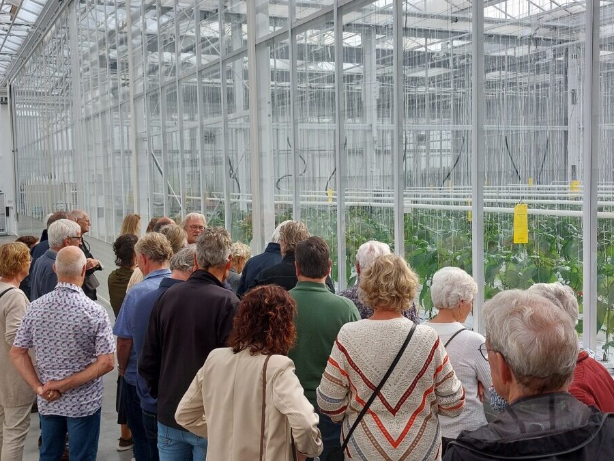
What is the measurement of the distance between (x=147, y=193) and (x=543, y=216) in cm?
853

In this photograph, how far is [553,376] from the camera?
1464mm

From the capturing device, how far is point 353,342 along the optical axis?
99.6 inches

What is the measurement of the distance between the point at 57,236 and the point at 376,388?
343 cm

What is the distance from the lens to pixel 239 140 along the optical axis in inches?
292

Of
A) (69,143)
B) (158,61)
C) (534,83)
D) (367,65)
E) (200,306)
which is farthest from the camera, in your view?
(69,143)

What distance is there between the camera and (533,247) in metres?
3.68

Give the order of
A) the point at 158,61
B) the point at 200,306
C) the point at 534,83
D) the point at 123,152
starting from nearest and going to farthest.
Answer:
the point at 200,306 → the point at 534,83 → the point at 158,61 → the point at 123,152

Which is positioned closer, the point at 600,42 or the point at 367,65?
the point at 600,42

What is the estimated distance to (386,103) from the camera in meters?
4.79

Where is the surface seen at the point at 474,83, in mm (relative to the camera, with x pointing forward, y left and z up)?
(3985, -1018, 892)

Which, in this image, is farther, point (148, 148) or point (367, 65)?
point (148, 148)

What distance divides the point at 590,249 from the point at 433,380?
4.23 ft

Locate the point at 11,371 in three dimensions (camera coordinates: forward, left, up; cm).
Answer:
(418, 189, -90)

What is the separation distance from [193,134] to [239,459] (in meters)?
6.67

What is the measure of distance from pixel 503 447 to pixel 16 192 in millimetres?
33267

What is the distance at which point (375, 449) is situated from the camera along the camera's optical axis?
2.53 meters

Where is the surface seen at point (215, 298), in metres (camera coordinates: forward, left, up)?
(3.04, 0.43, -0.32)

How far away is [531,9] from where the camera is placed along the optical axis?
360cm

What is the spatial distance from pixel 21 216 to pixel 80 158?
1519 cm

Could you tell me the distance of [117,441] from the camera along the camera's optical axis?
17.4 feet

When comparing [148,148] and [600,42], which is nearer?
[600,42]

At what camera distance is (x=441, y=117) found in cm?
427
